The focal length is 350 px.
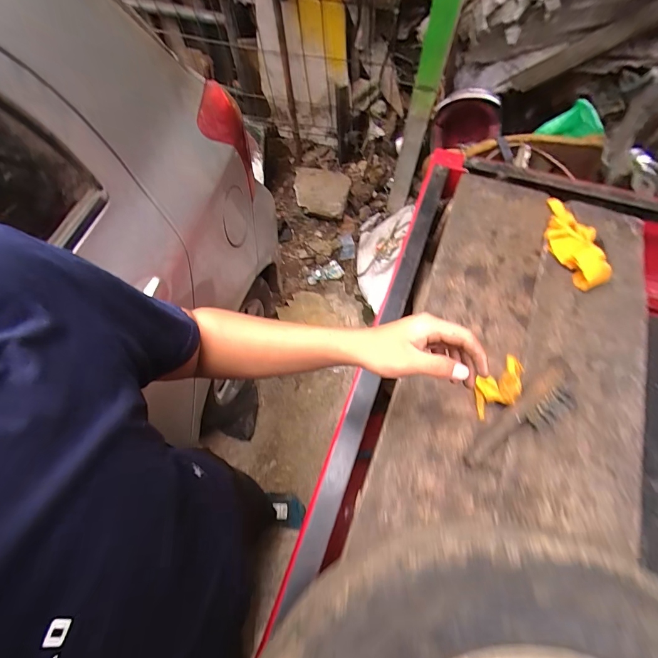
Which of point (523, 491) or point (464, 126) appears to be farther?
point (464, 126)

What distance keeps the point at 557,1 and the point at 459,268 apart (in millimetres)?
1018

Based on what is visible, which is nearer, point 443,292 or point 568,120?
point 443,292

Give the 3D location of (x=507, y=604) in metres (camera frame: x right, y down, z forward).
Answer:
(0.145, 0.225, 0.281)

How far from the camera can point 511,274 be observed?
23.72 inches

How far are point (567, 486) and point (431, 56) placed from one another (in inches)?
49.58

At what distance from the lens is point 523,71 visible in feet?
4.008

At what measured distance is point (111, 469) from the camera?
202mm

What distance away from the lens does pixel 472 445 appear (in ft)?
1.562

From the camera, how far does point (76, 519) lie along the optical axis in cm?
17.7

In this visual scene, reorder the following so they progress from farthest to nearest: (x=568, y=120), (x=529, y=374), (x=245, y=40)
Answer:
1. (x=245, y=40)
2. (x=568, y=120)
3. (x=529, y=374)

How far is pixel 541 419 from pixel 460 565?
0.897ft

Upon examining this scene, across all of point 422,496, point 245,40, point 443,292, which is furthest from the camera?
point 245,40

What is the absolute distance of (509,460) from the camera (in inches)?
18.92

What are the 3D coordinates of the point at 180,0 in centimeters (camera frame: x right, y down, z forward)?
(-55.8, -123.3, 136.8)

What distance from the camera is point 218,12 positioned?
1.314m

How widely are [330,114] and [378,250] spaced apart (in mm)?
651

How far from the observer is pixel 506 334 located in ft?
1.829

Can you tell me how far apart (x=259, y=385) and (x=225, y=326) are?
3.466ft

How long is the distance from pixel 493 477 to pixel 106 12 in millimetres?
951

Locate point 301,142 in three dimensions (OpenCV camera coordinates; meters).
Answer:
(-0.130, -0.887, 1.717)

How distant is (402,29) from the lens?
49.96 inches

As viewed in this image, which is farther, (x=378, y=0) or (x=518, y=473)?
(x=378, y=0)
